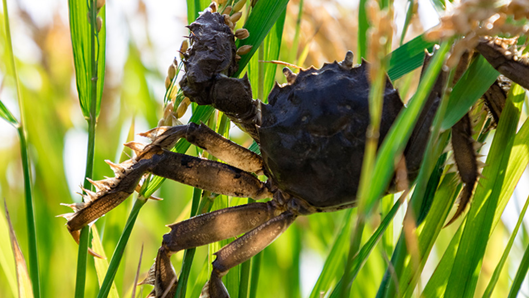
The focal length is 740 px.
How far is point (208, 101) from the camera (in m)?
0.35
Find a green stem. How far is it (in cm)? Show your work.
Position in the image: (120, 248)
Endpoints: (100, 297), (141, 196)
Size in pixels = sqrt((141 - 100)**2 + (297 - 196)**2) = 109 px
Actual size ~ 4.6 cm
Distance = focal length * actual size / size in pixels = 740 * 4.6 / 109 = 31.2 cm
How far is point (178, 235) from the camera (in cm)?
37.0
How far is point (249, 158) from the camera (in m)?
0.38
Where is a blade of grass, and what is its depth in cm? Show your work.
Position in the image: (401, 132)
Endpoints: (366, 211), (447, 41)
Size in pixels = sqrt((447 - 366)**2 + (211 - 41)**2) = 188 px
Actual size ~ 5.7 cm
Distance = focal length * actual size / size in pixels = 740 * 5.7 / 188 = 22.4 cm
